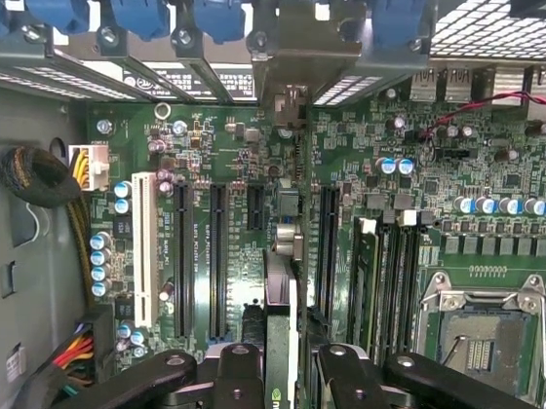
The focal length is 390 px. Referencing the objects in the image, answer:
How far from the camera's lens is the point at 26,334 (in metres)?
0.174

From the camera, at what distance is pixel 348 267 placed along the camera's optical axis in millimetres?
222

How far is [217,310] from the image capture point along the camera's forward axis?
224 mm

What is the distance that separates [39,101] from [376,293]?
0.202 meters

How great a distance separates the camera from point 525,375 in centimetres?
23.4

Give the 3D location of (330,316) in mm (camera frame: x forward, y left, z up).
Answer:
(222, -33, -65)

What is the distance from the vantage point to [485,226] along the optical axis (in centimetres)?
22.0

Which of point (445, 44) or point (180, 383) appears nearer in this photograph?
point (180, 383)

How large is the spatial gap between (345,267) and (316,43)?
0.147 m

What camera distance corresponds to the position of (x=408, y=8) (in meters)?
0.087

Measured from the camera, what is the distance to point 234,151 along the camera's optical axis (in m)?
0.213

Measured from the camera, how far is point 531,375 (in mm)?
234

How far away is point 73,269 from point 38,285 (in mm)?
31

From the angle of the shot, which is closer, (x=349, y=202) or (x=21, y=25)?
(x=21, y=25)

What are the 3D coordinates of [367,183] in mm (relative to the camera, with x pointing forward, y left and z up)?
(215, -52, 12)

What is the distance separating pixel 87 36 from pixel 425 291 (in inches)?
8.25

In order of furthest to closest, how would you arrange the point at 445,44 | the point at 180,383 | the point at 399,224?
the point at 399,224 → the point at 445,44 → the point at 180,383

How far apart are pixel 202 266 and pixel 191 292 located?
0.67 inches

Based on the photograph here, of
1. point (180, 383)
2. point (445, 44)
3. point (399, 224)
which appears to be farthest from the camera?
point (399, 224)

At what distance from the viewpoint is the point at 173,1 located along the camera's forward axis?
95 mm

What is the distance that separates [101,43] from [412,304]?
0.205 metres

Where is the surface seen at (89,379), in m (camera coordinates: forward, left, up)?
(0.203, 0.099, -0.094)

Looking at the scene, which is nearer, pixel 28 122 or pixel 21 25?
pixel 21 25
